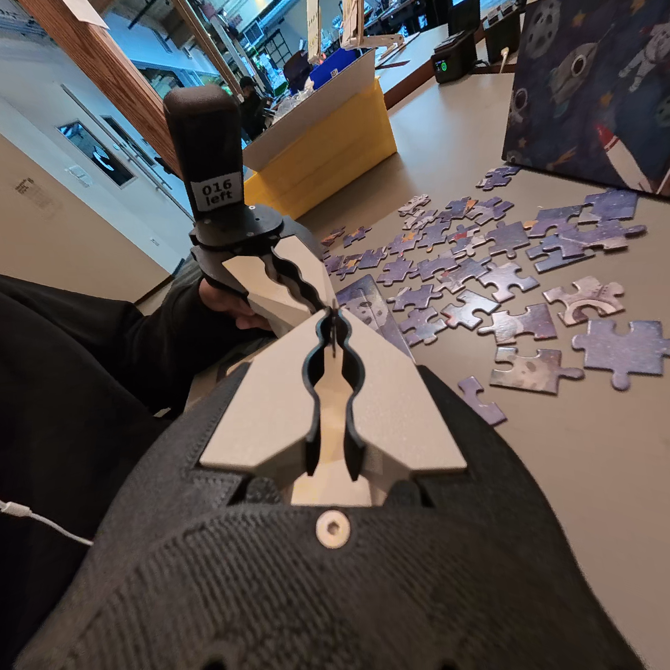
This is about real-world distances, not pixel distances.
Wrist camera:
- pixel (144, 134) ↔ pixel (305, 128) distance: 173.5 centimeters
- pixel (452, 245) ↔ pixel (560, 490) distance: 20.3 centimeters
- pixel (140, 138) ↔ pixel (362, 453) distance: 671.7 centimeters
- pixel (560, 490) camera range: 12.3 centimeters
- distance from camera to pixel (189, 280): 342.5 centimeters
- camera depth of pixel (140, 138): 481.2 centimeters
